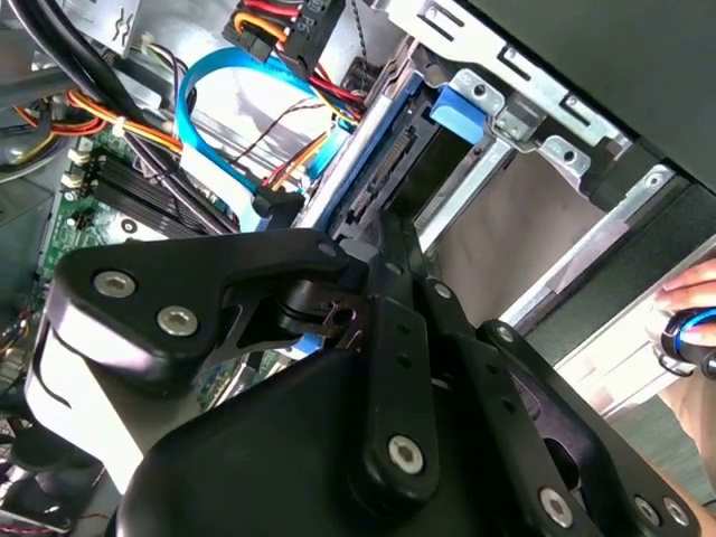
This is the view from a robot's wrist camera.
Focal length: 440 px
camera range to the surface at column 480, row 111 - 5 inches
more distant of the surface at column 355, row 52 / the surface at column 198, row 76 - The surface at column 355, row 52
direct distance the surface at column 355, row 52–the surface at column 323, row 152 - 3 inches
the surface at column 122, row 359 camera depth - 3 inches
